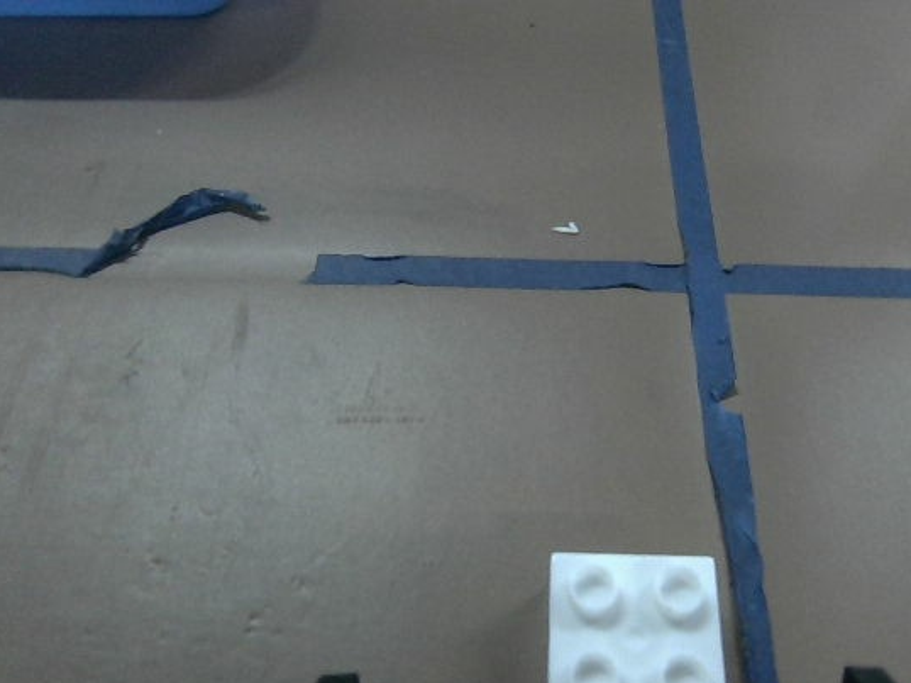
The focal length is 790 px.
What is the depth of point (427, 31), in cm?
26.1
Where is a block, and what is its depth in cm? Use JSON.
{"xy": [634, 665], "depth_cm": 14.0}
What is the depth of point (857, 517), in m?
0.179
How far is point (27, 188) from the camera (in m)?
0.221
